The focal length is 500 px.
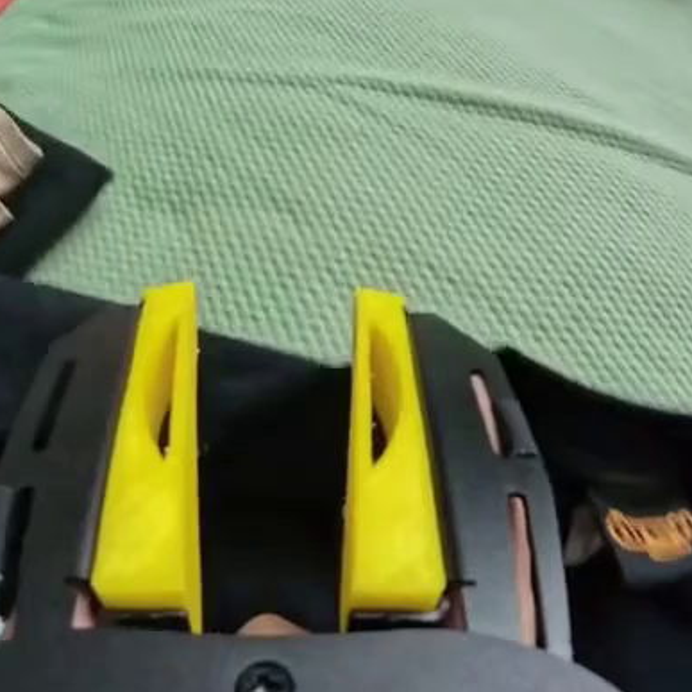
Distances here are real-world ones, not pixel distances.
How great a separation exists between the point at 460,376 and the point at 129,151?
241 mm

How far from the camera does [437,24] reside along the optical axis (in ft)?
1.000

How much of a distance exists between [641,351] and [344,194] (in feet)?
0.531

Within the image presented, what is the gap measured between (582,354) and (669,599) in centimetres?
11.2

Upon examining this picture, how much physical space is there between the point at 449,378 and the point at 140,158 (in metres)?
0.232

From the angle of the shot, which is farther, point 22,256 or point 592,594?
point 22,256

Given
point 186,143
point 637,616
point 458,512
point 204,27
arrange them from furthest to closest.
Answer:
1. point 204,27
2. point 186,143
3. point 637,616
4. point 458,512

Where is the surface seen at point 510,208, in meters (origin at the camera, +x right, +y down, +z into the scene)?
(0.085, -0.069, 0.243)

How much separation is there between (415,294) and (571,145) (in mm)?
142

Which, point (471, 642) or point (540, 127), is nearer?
point (471, 642)

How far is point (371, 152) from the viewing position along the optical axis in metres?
0.252

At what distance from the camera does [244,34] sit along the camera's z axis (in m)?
0.295

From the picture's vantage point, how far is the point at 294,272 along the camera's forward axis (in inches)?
8.80

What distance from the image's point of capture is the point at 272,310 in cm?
21.6

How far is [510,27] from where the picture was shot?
1.012 feet

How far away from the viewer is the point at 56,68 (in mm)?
289

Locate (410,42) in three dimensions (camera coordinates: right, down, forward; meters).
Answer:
(0.048, -0.200, 0.294)

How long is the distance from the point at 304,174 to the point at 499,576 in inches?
8.68

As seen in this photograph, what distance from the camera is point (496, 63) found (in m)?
0.289

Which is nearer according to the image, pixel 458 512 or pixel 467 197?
pixel 458 512

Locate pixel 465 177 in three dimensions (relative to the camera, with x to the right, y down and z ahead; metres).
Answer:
(0.064, -0.086, 0.249)

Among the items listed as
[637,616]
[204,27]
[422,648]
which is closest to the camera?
[422,648]

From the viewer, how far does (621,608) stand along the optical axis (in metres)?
0.168
